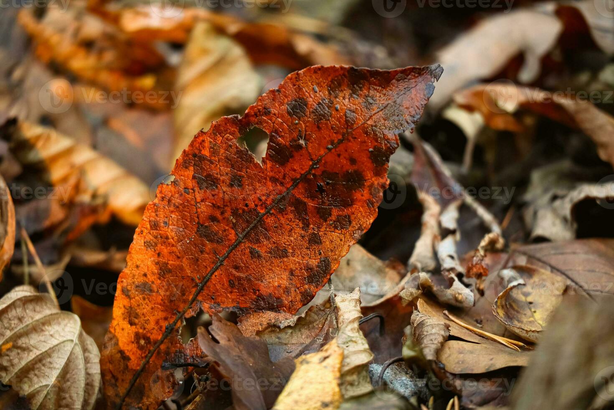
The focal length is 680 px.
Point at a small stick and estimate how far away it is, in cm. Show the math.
Position in the image: (486, 334)
Edge pixels: (443, 314), (526, 347)
Apparent size = sqrt((526 - 443)^2 + (347 - 314)^2) = 89 px
Actual size ≈ 2.2 cm
Distance from the camera = focal length * actual size / apparent size = 680 * 2.2 / 89 = 16.8 cm
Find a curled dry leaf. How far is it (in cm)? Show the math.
Position in the image: (100, 59)
Edge pixels: (18, 14), (168, 85)
Apparent size = sqrt((168 - 18)^2 + (85 - 14)^2) = 166 px
Actual size ≈ 7.0 cm
Distance from the camera = focal length * actual size / apparent size = 680 * 7.0 / 166 = 28.7 cm
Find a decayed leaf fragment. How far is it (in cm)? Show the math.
Position in the image: (210, 83)
Edge pixels: (173, 160), (229, 37)
Apparent size = sqrt((229 - 173)^2 + (160 - 37)^2) = 135 px
Actual size ≈ 5.3 cm
Distance from the camera = focal length * actual size / apparent size = 680 * 5.3 / 135 = 26.7 cm
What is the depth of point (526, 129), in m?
0.251
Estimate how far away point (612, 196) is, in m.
0.195
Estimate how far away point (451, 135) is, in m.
0.257
